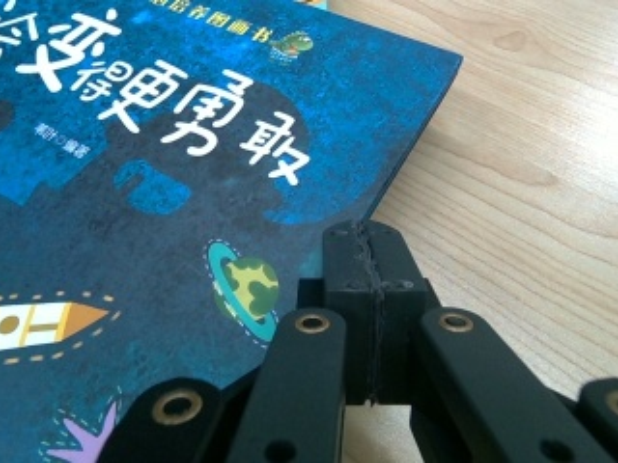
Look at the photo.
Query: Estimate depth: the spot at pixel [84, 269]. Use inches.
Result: 4.3 in
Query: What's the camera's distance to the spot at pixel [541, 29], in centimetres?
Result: 18.1 cm
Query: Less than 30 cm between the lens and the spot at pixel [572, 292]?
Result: yes
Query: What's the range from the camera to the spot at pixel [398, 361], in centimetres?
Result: 7.6 cm
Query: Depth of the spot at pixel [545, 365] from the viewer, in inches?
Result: 4.6 in
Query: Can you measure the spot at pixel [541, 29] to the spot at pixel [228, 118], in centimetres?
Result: 14.5 cm
